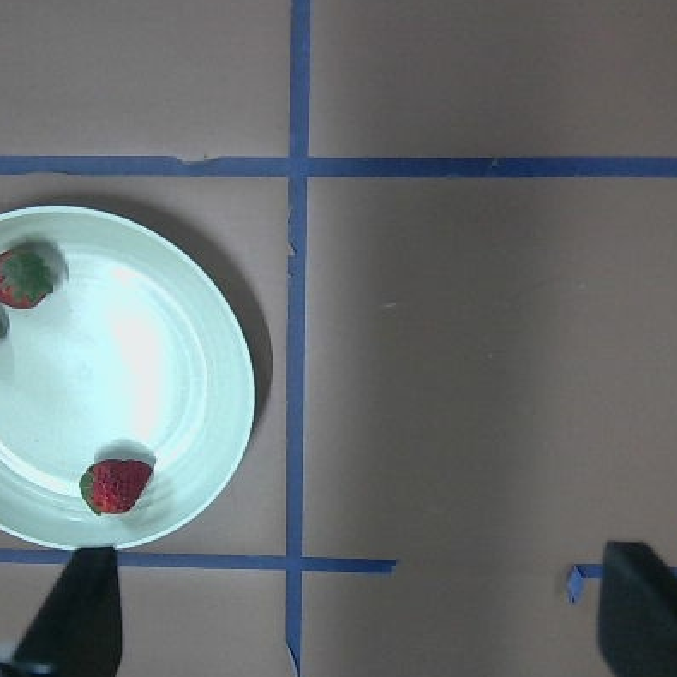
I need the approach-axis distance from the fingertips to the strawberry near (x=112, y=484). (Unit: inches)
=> ~10.6 in
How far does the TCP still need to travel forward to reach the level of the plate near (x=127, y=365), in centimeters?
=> ~28.6 cm
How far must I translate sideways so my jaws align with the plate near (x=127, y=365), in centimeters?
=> left: 11.4 cm
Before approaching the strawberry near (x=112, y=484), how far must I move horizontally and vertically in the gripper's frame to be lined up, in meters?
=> left: 0.121 m, then down: 0.081 m
